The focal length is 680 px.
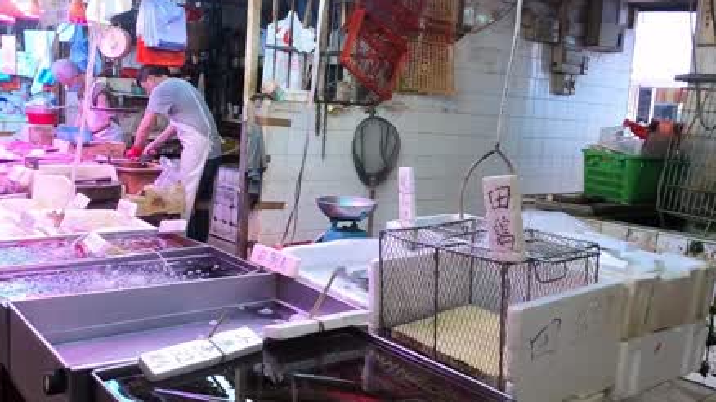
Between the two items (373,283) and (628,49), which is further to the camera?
(628,49)

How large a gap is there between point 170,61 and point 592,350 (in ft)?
15.8

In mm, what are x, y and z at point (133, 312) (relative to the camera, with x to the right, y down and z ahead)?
(-688, 342, 2057)

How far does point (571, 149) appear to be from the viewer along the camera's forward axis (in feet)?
23.3

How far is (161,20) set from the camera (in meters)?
5.66

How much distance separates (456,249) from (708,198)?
10.2ft

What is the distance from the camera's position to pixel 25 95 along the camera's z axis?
918 cm

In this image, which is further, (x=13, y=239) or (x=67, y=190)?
(x=67, y=190)

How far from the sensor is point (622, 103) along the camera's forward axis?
24.3 ft

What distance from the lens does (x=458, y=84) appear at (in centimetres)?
589

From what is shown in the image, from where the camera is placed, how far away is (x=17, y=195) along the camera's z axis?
405cm

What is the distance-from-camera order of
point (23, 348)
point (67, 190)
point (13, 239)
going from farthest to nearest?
point (67, 190)
point (13, 239)
point (23, 348)

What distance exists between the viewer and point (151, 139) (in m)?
6.86

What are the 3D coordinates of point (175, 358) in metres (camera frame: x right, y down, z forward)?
(-0.43, 0.37, 1.58)

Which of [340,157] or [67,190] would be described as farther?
[340,157]

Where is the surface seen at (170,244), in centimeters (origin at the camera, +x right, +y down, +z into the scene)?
(-84, 19, 300)

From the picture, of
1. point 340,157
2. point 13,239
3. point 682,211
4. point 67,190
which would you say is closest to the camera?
point 13,239

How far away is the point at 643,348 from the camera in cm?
219

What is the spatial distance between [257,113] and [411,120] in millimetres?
1381

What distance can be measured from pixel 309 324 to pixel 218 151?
4.46m

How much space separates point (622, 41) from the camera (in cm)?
683

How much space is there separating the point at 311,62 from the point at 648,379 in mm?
3648

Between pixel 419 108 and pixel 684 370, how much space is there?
3568 mm
